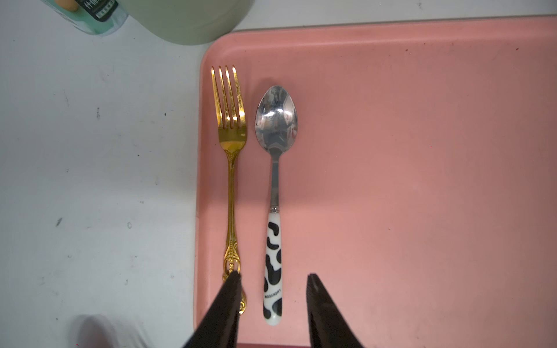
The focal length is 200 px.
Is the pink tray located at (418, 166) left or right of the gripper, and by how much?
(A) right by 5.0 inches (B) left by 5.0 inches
A

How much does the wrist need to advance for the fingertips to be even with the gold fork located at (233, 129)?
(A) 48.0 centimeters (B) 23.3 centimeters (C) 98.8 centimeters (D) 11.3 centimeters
D

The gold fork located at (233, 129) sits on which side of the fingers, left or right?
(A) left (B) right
A

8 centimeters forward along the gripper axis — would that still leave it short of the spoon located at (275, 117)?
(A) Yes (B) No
A

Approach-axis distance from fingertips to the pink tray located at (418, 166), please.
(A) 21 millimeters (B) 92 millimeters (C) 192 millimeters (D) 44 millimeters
B

